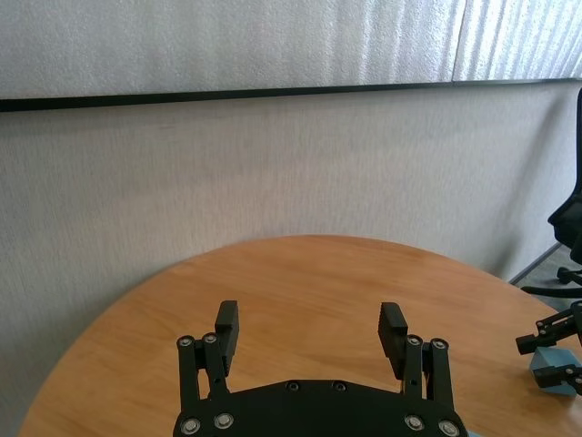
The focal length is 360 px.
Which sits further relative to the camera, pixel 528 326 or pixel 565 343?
pixel 528 326

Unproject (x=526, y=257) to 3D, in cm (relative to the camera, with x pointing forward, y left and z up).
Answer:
(186.4, -126.6, -18.4)

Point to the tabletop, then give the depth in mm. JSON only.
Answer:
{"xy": [309, 272], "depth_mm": 530}

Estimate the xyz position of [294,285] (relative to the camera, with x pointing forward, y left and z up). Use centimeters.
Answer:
(49.9, -1.0, -8.8)

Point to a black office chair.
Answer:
(569, 239)

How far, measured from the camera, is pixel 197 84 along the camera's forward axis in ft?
1.505

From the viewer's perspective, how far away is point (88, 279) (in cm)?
47.6

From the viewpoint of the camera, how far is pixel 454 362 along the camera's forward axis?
371 millimetres

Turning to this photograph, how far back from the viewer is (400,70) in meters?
0.698

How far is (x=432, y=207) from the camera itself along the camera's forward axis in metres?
1.020

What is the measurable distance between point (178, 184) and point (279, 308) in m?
0.227

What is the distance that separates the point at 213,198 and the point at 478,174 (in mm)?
946

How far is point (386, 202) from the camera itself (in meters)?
0.863

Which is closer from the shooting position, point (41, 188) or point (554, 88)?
point (41, 188)

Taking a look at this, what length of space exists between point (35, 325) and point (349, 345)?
395mm

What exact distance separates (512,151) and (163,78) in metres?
1.267

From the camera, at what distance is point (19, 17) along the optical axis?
12.92 inches

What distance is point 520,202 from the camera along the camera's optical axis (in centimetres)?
150.7

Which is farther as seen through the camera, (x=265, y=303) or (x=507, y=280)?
(x=507, y=280)
